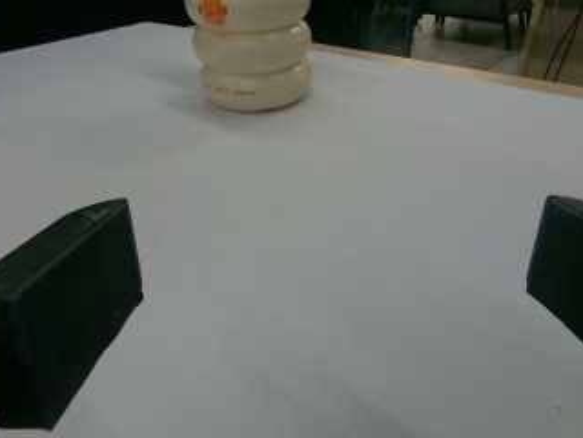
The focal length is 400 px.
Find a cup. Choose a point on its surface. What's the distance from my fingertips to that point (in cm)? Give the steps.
Where the fingertips would meet: at (336, 242), depth ≈ 11.2 cm
Cup: at (254, 55), depth ≈ 31.4 cm
Forward = object depth − fingertip depth = 31.4 − 11.2 = 20.2 cm
Right of the fingertips ≈ -4.9 cm
Down from the fingertips ≈ -13.6 cm
Straight-line distance = √(forward² + right² + down²) = √(20.2² + (-4.9)² + (-13.6)²) = 24.8 cm
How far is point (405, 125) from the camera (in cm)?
31.9
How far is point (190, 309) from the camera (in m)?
0.175
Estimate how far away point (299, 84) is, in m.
0.347
